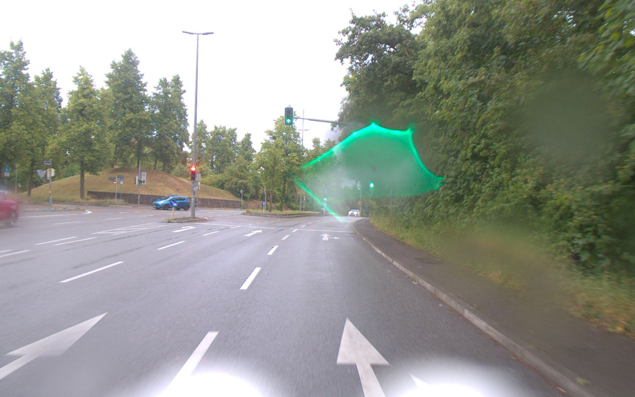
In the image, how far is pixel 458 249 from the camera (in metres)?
13.4

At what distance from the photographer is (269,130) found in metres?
55.6

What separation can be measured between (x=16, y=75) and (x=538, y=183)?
4892 centimetres

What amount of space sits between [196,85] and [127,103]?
141 feet

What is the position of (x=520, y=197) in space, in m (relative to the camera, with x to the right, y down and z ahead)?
(3.66, -0.02, 9.80)

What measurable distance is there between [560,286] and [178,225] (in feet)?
72.5

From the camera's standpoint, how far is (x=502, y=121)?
12.1 metres

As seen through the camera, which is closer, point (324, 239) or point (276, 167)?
point (324, 239)

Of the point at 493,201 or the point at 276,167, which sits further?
the point at 276,167

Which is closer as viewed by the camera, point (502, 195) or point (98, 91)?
point (502, 195)

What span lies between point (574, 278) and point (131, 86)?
73.6 meters

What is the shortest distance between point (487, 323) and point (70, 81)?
61874 millimetres

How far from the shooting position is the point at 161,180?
7281cm

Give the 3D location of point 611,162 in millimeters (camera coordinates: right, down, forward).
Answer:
(3960, -466, 7318)

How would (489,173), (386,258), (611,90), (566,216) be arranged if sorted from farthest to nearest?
(386,258), (489,173), (566,216), (611,90)

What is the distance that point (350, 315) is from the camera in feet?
24.0

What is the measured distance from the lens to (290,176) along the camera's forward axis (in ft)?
202

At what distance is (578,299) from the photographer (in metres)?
7.44

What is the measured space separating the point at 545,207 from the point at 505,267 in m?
1.44

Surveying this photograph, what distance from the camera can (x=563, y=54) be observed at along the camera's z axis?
9641 millimetres

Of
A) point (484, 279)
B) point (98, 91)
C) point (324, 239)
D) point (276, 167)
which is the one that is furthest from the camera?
point (98, 91)

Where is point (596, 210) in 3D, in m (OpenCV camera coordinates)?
(4.22, 0.18, 8.21)

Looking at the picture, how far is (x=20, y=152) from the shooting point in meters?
46.0
